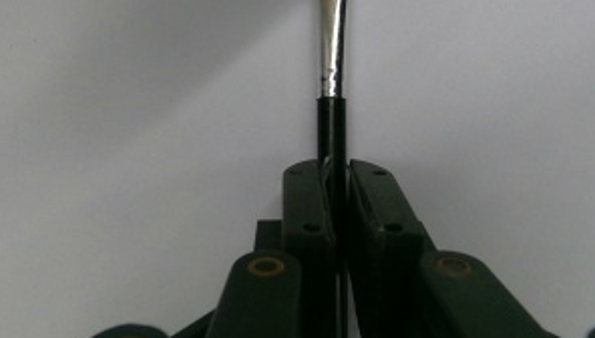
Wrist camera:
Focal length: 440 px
1. Locate a brush and estimate the distance from the camera (m).
(x=330, y=53), 0.114 m
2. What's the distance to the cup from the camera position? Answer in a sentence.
I can't spot any cup.
3. Determine whether the surface at (x=433, y=184) is positioned at a distance of less than 0.3 m from the camera. True or false?
True.
4. Distance of the surface at (x=49, y=165) relative to the surface at (x=202, y=242)? Answer in a sentence.
My estimate is 0.047 m.
